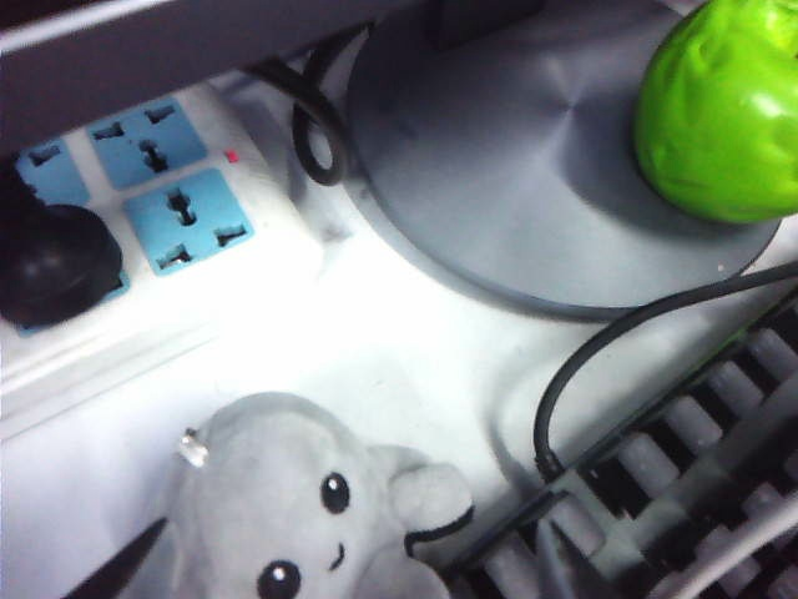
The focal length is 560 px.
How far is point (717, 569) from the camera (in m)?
0.090
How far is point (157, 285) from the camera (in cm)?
18.1
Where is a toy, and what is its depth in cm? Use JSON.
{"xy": [283, 511], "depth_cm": 12.0}
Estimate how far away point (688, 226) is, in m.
0.228
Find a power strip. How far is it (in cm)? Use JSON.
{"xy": [237, 277], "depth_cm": 18.8}
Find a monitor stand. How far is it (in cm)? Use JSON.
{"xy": [491, 142], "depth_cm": 24.1}
